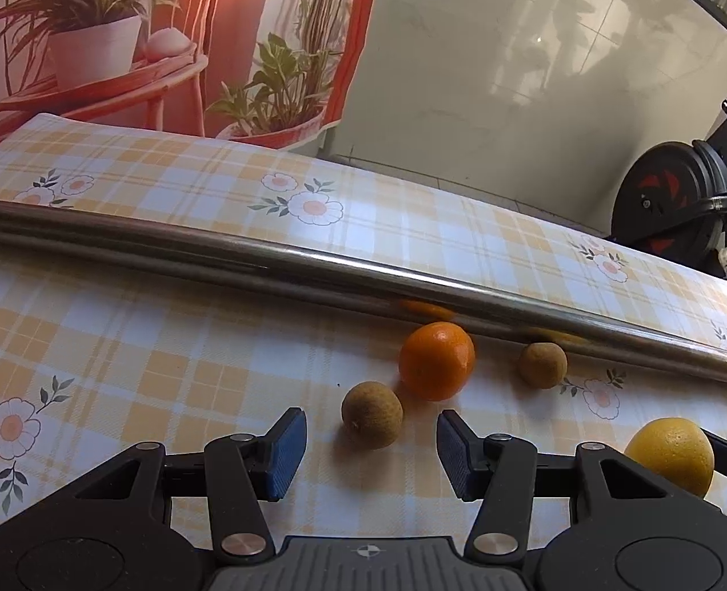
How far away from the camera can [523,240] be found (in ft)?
1.092

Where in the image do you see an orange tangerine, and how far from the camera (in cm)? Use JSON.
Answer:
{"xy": [436, 361], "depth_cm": 18.5}

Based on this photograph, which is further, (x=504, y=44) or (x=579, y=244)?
(x=504, y=44)

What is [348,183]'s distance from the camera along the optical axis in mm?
325

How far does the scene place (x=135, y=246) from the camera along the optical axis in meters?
0.200

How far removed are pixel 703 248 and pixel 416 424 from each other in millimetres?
1071

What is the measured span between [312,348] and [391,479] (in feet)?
0.244

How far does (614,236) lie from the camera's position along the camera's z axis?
120.1 cm

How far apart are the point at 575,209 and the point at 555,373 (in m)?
1.402

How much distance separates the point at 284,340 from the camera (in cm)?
20.7

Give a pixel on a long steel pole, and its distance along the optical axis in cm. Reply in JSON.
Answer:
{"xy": [320, 268], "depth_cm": 21.1}

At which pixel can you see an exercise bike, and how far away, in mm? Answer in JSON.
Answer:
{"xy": [680, 199], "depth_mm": 920}

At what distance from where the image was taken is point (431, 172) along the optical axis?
1324 millimetres

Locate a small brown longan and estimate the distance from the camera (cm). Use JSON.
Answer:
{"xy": [372, 413], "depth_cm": 16.7}

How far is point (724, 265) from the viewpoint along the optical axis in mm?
606

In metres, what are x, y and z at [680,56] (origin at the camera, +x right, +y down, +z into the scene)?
(1.021, -0.799, 0.941)

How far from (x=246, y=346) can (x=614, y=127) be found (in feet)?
4.721

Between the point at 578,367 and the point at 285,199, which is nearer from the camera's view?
the point at 578,367

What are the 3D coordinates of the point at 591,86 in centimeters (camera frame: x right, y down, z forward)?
(70.4, -66.2, 108.7)

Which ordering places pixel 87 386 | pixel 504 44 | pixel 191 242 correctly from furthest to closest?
pixel 504 44, pixel 191 242, pixel 87 386

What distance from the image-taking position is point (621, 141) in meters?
1.198
